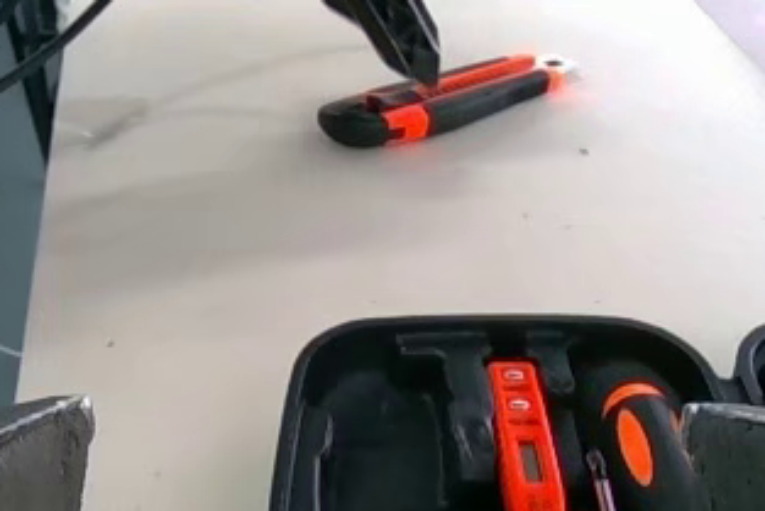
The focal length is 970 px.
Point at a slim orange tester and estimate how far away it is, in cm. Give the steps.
Location: (531, 492)
Endpoints: (505, 504), (565, 494)
Apparent span = √((565 − 505)² + (504 − 494)²) = 61 px
Actual span ≈ 1.8 cm
Depth = focal length × actual span / apparent span = 970 × 1.8 / 61 = 28.6 cm
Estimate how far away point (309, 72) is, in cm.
51.2
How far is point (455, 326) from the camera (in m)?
0.32
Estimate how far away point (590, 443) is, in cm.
30.5
